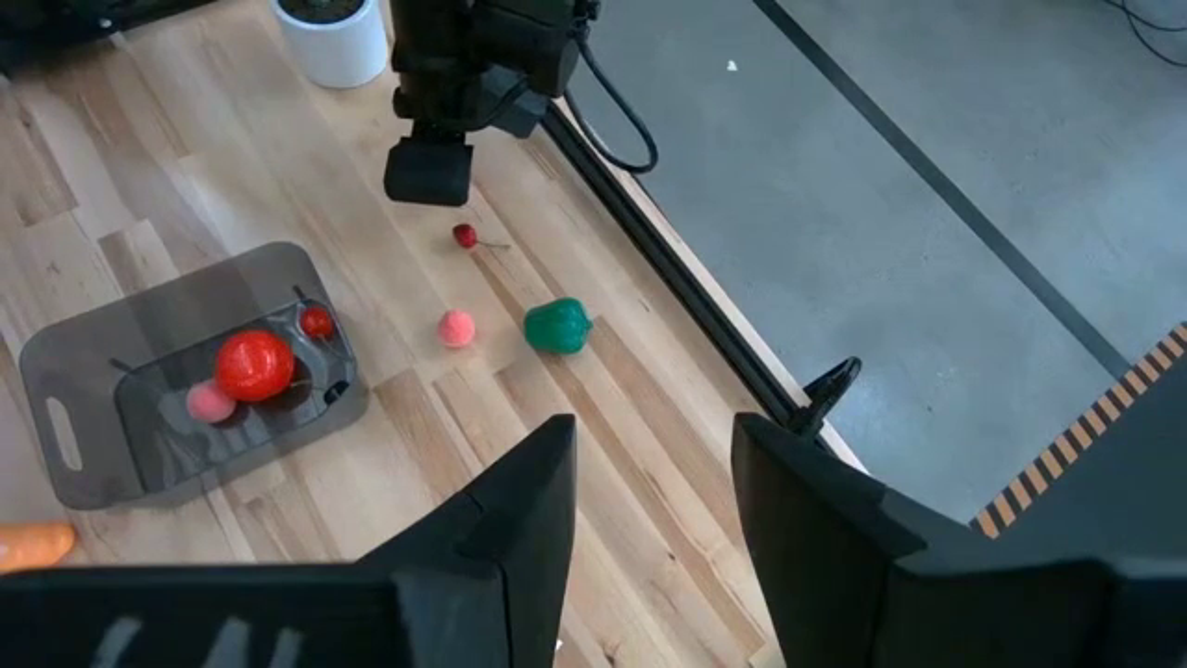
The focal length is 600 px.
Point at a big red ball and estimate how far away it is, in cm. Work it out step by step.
Location: (253, 362)
Opposite edges: (255, 331), (255, 401)
Apparent span = 401 - 331 = 70 px
True span ≈ 5.5 cm
Depth = focal length × true span / apparent span = 600 × 5.5 / 70 = 47.1 cm
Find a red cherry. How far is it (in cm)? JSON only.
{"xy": [316, 316], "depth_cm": 50.2}
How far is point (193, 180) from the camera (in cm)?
56.0
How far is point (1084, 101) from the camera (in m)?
2.036
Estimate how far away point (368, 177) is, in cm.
58.5
